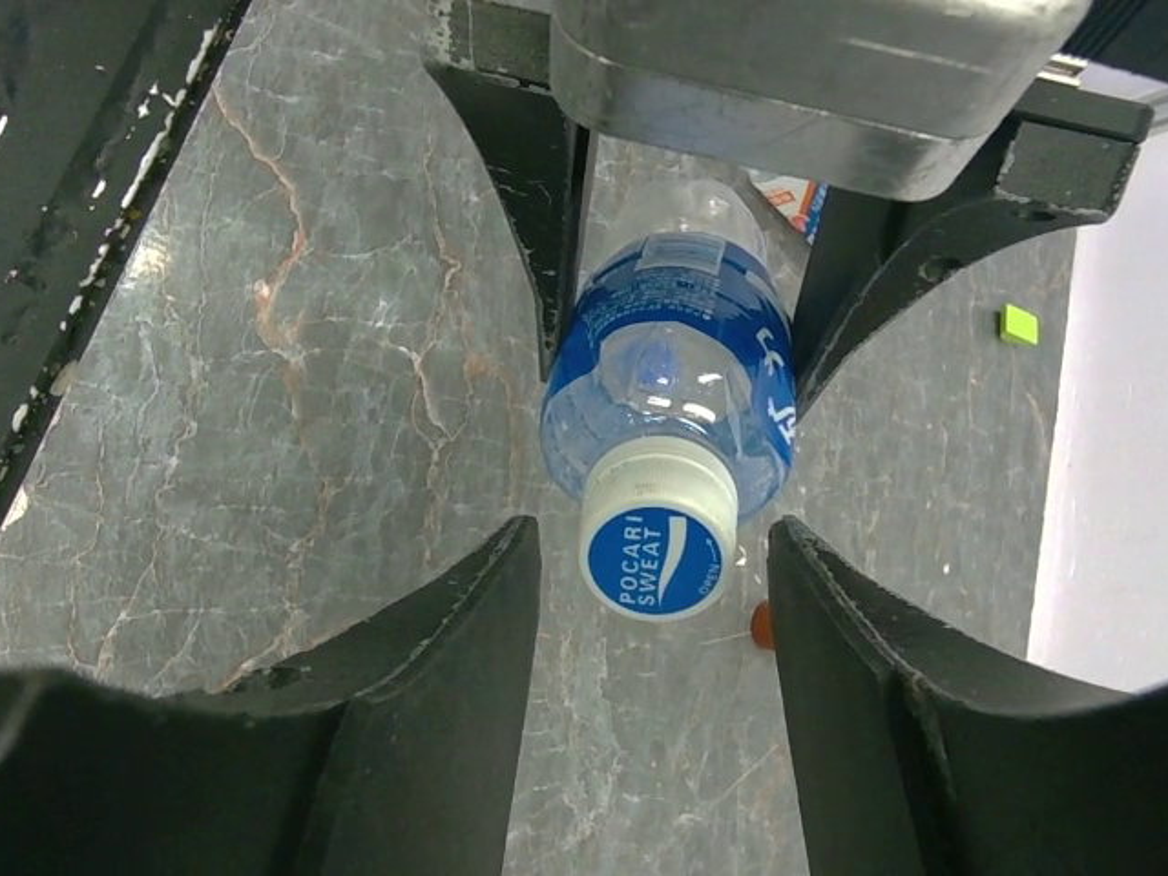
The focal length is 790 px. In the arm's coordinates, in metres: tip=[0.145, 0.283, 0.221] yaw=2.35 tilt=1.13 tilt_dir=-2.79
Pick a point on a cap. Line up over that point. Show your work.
Cap: pixel (657, 557)
Going straight down, the gripper lands at: (652, 529)
Gap right in the image ≈ -0.004 m
Gap up in the image ≈ -0.005 m
Image right, in the arm's axes = (cos(yaw), sin(yaw)) = (cos(2.35), sin(2.35)) = (-0.703, 0.711)
Image up, in the arm's axes = (-sin(yaw), cos(yaw)) = (-0.711, -0.703)
Move = gap right × image right + gap up × image up = -0.004 × (-0.703, 0.711) + (-0.005) × (-0.711, -0.703) = (0.006, 0.001) m
Goal = tip + move = (0.145, 0.283) + (0.006, 0.001) = (0.151, 0.284) m
Distance to move = √(0.006² + 0.001²) = 0.006 m
Lined up before moving (within 0.02 m)? 0.006 < 0.02, so yes
